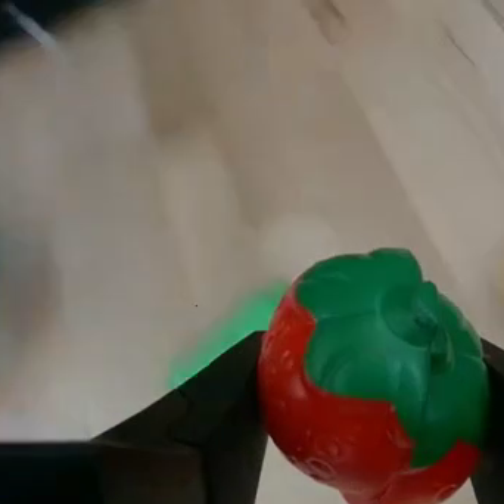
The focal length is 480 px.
1. Width across the red toy strawberry, please.
a. 2 centimetres b. 4 centimetres
b
2. At what distance from the camera does the red toy strawberry appear?
a. 7 centimetres b. 15 centimetres c. 2 centimetres d. 3 centimetres
a
